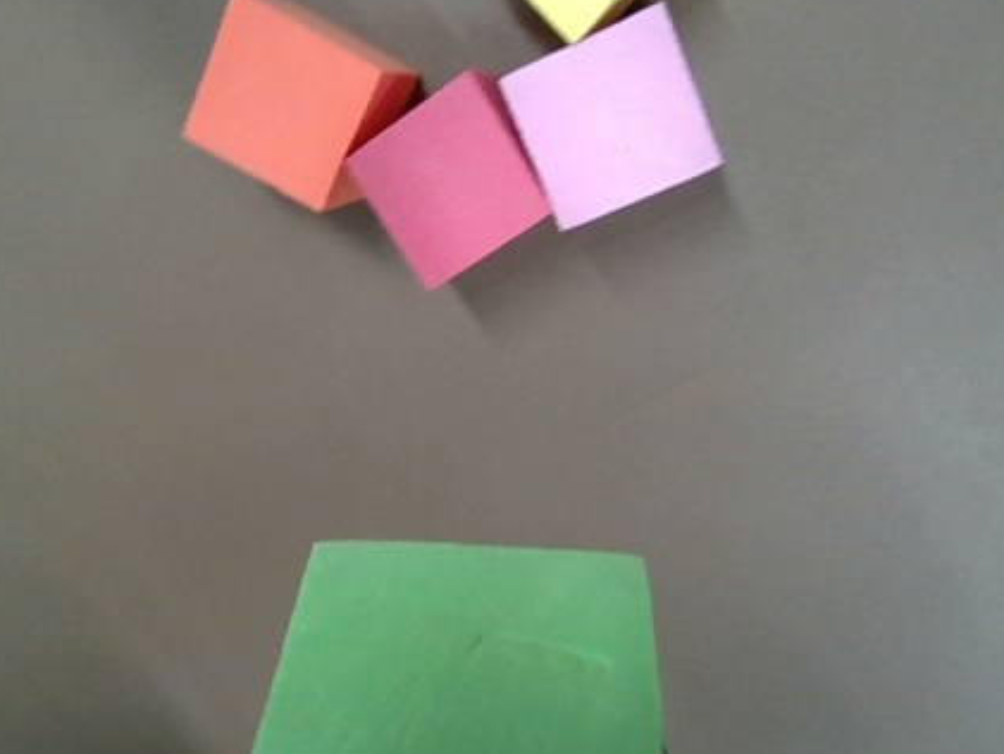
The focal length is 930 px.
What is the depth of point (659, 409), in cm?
42.8
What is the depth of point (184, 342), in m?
0.453
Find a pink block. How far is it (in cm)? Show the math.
Pixel: (454, 192)
Opposite edges: (413, 111), (500, 245)
Size in pixels = sqrt((500 - 413)^2 + (245 - 111)^2) = 160 px
Actual size: about 5.8 cm
Depth = focal length * actual size / size in pixels = 930 * 5.8 / 160 = 33.7 cm
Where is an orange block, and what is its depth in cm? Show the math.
Pixel: (294, 91)
Opposite edges: (210, 59), (368, 138)
Size in pixels = sqrt((368 - 210)^2 + (138 - 59)^2) = 177 px
Actual size: about 6.5 cm
Depth = focal length * actual size / size in pixels = 930 * 6.5 / 177 = 34.2 cm
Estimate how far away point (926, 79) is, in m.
0.365
